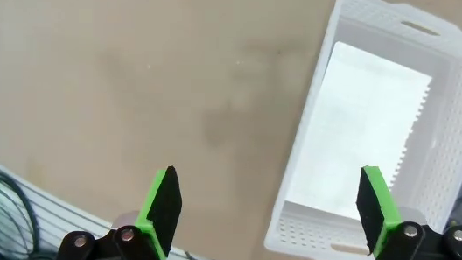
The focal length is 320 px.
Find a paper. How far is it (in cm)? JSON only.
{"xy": [371, 98], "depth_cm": 38.3}
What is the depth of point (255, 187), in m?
0.387
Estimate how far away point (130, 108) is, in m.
0.374
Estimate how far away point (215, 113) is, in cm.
38.0
